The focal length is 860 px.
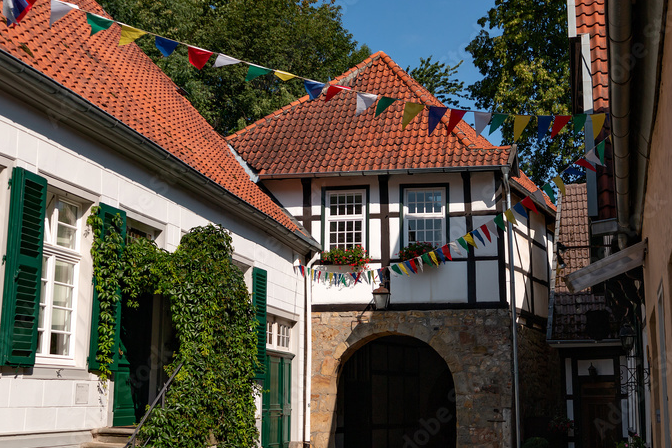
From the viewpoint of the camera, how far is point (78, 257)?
8.64 m

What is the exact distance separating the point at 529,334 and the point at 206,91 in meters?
9.71

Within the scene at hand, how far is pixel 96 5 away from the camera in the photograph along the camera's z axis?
1361 cm

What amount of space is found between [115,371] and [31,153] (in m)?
2.54

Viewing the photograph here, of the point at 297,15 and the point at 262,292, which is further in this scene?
the point at 297,15

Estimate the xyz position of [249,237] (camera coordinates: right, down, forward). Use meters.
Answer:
(-1.30, 0.20, 13.06)

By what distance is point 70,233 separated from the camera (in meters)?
8.68

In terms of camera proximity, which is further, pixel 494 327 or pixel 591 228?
pixel 494 327

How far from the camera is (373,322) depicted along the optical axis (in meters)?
15.9

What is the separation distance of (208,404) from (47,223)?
8.17 ft

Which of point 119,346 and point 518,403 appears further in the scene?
point 518,403

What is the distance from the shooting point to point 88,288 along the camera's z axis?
869 centimetres

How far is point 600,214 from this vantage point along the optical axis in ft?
28.7

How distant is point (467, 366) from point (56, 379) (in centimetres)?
885

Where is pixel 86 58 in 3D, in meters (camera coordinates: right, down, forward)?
(-2.98, -1.98, 10.46)

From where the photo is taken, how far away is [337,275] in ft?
52.8

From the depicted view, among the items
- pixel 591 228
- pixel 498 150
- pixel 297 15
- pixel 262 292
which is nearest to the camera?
pixel 591 228

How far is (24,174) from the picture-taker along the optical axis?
24.9 ft

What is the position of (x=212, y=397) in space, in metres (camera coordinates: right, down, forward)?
(-1.31, 1.84, 9.15)

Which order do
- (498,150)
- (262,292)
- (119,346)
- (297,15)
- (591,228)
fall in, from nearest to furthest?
(591,228), (119,346), (262,292), (498,150), (297,15)

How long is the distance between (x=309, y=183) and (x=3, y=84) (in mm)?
9453

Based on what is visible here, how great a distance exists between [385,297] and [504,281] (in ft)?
7.11

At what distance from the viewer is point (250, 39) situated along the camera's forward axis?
2259 cm
